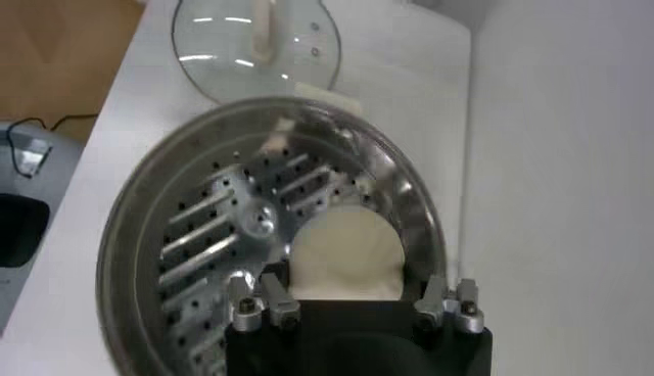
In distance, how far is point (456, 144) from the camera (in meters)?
0.622

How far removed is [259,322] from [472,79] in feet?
2.199

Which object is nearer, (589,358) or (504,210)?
(589,358)

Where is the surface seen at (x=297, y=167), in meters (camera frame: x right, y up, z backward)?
(-0.037, 0.025, -0.378)

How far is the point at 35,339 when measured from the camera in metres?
0.401

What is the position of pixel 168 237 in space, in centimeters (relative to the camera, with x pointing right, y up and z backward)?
(-16.2, -4.8, -33.1)

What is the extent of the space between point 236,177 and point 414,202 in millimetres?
189

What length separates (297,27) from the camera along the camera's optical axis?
0.596 metres

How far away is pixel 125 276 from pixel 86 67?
1.307 meters

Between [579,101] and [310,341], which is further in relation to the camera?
[579,101]

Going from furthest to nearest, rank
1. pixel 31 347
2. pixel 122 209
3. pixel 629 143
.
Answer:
pixel 31 347, pixel 629 143, pixel 122 209

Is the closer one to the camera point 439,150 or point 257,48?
point 257,48

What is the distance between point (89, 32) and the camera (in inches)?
49.80

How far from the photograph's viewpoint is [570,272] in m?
0.367

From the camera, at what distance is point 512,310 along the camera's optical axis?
1.413 ft

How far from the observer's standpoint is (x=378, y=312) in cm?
15.9

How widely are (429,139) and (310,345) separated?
21.05 inches

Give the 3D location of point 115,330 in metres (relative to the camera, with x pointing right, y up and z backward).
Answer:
(-0.159, -0.104, -0.245)

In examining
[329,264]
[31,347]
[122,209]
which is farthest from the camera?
[31,347]

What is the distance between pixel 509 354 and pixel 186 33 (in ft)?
2.186

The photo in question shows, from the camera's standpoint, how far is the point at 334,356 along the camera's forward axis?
0.129m

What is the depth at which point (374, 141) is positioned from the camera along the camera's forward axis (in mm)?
338

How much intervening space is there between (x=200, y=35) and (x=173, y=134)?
347 mm
